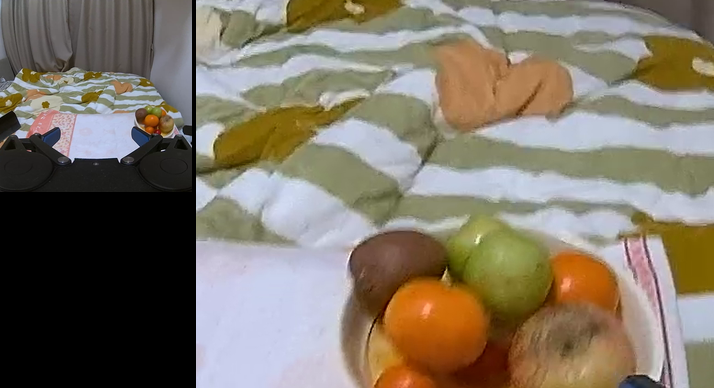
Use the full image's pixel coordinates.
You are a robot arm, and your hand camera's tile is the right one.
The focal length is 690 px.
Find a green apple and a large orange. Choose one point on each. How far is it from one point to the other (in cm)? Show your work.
Green apple: pixel (508, 273), depth ≈ 38.0 cm
Large orange: pixel (437, 324), depth ≈ 36.3 cm
Offset in the image plane ≈ 4.8 cm
Depth offset = 38.0 - 36.3 = 1.7 cm
Straight-line distance = √(offset in the image plane² + depth offset²) = √(4.8² + 1.7²) = 5.1 cm
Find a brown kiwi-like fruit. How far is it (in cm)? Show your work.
Location: (395, 264)
Edge pixels: (352, 288), (435, 237)
Span in pixels = √((435 - 352)² + (288 - 237)²) = 97 px
Actual span ≈ 5.9 cm
Distance = focal length · actual span / span in pixels = 690 · 5.9 / 97 = 42.0 cm
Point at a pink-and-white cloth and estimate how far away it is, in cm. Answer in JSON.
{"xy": [219, 372], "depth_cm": 42.0}
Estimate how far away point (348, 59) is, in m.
1.111
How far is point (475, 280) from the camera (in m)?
0.389
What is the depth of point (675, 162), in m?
0.870
